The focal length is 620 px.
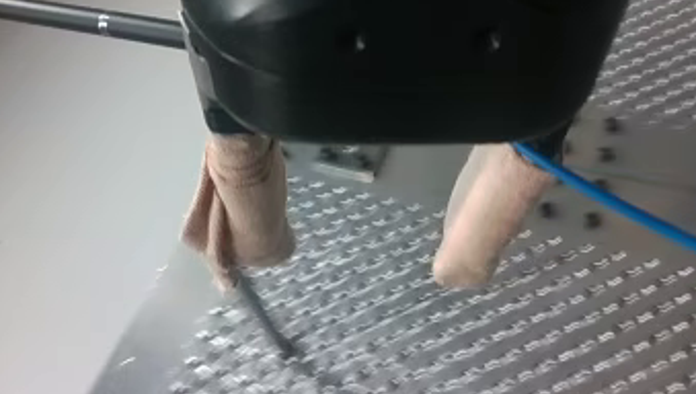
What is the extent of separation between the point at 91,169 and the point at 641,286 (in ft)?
4.264

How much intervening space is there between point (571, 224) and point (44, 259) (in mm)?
1177

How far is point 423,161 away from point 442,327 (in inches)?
5.45

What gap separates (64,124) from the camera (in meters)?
1.535

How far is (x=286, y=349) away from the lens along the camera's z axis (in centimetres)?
40.3

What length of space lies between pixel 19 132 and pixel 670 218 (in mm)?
1531

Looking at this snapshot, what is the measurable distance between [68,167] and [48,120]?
0.626 feet

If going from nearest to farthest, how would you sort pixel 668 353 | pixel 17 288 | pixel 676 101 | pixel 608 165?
pixel 668 353, pixel 608 165, pixel 676 101, pixel 17 288

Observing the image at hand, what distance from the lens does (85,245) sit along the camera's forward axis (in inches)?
51.35

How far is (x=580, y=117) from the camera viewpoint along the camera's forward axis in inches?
19.03

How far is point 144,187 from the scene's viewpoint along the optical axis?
1375 millimetres

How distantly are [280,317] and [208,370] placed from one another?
58 millimetres

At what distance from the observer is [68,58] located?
1.686 metres

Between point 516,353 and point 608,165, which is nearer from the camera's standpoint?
point 516,353

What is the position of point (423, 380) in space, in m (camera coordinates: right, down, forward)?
(0.047, 0.113, 0.383)

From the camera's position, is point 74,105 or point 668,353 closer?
point 668,353

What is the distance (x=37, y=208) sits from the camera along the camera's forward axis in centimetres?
138.6

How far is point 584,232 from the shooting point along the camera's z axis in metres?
0.427

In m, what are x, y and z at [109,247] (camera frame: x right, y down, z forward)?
(-0.497, 0.105, 1.293)

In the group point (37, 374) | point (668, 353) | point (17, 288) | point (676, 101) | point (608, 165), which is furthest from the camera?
point (17, 288)

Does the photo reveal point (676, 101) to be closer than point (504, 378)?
No

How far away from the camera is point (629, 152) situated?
46.0cm

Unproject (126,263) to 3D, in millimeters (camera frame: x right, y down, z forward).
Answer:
(-453, 136, 1266)
